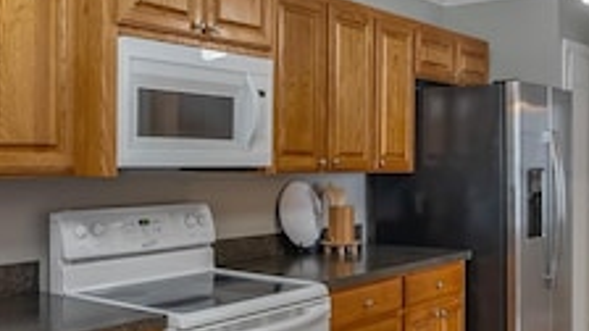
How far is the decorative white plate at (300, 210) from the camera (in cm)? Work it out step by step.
Edge pixels: (300, 179), (300, 249)
Physical size: about 34.2 cm
Apparent size = 249 - 179 = 70 px
Focal length: about 780 px
Depth = focal length * physical size / apparent size = 780 * 34.2 / 70 = 381.1 cm
